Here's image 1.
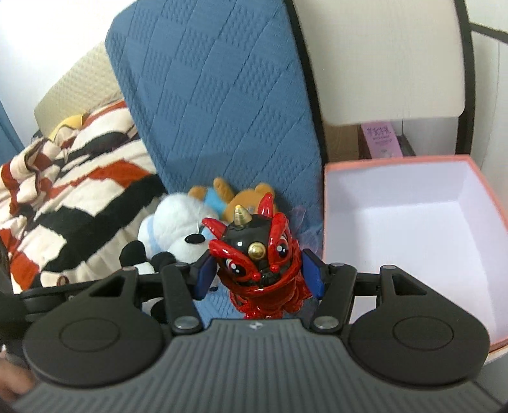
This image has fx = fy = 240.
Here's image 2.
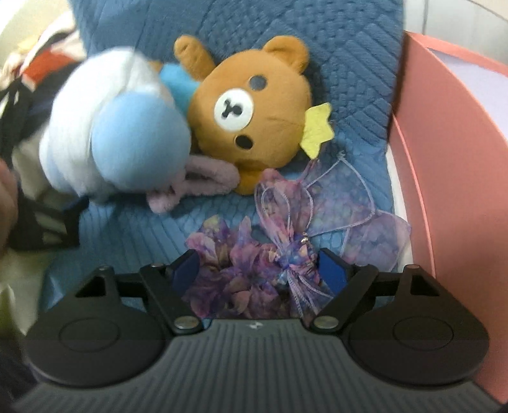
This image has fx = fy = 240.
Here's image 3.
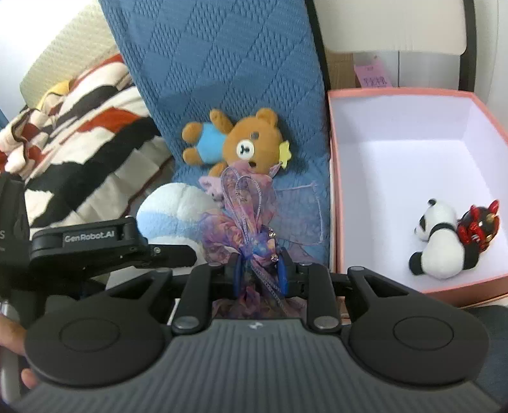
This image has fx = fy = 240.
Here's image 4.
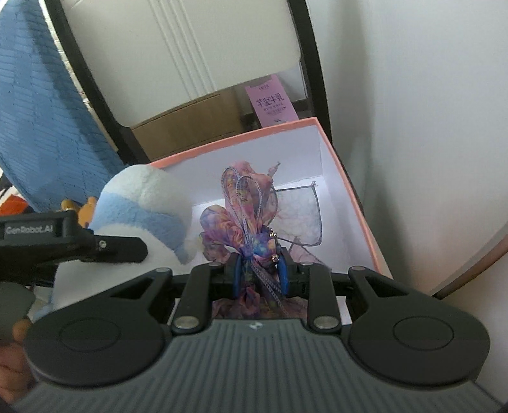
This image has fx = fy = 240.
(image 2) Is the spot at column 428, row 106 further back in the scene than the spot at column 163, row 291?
yep
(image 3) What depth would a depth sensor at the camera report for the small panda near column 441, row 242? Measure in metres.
0.202 m
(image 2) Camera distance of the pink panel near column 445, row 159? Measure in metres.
0.105 m
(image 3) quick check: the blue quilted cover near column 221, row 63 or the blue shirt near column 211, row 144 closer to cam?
the blue quilted cover
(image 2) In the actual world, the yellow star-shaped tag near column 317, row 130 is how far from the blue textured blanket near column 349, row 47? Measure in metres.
0.082 m
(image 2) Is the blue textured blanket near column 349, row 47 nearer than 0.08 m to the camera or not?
nope
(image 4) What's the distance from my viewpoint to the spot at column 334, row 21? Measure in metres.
0.343 m
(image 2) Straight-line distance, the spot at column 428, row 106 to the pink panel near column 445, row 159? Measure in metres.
0.047 m
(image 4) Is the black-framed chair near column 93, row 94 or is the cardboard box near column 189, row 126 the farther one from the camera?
the cardboard box
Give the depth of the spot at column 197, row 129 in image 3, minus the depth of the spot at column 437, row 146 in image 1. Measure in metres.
-0.211 m
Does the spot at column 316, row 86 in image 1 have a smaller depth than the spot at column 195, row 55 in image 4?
nope
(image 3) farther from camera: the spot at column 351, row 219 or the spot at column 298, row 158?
the spot at column 298, row 158
